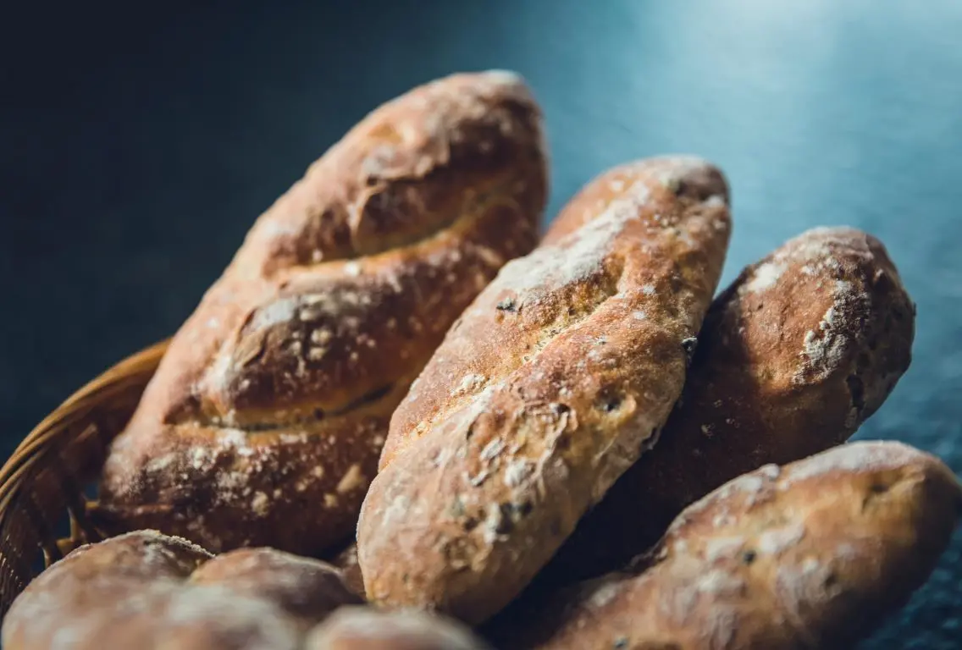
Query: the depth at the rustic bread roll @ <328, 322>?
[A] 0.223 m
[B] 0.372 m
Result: B
